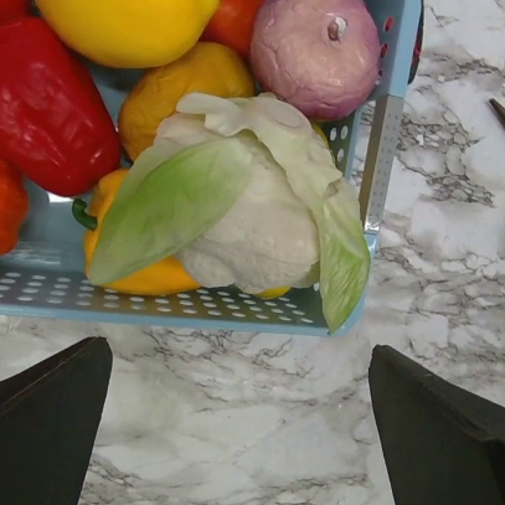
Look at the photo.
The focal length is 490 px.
gap fingertips the red pepper at (22, 93) - 18.3 cm
